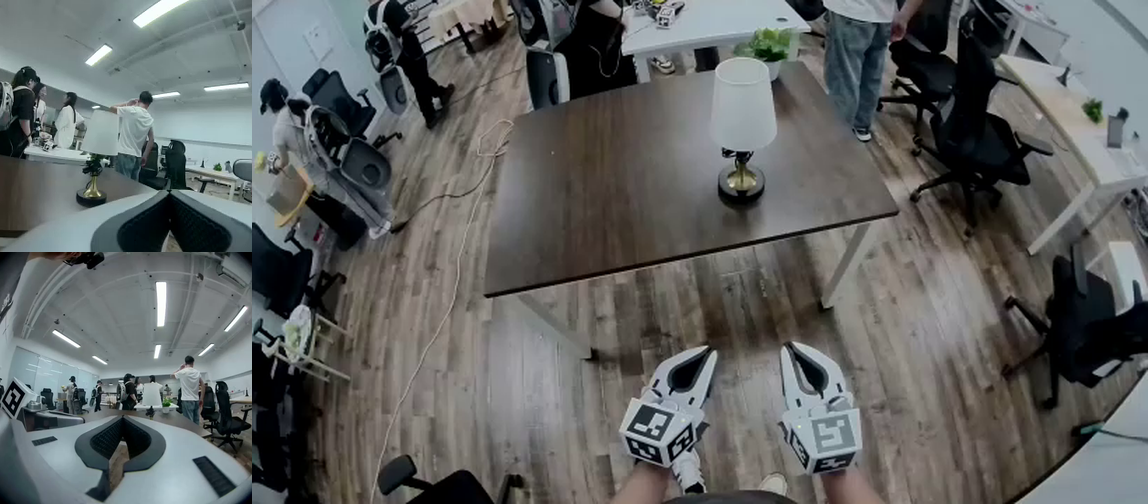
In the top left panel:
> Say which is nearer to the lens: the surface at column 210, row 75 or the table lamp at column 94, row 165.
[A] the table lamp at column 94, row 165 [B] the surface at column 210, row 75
A
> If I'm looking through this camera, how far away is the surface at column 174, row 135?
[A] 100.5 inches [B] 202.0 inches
B
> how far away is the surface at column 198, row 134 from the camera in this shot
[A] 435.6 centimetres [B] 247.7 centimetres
A
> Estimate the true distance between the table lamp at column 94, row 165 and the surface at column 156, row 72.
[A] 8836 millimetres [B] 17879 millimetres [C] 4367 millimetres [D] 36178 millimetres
C
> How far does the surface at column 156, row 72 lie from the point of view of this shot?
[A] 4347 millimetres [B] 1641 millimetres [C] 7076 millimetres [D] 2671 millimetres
A
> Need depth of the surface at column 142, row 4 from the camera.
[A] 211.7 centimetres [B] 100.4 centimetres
A
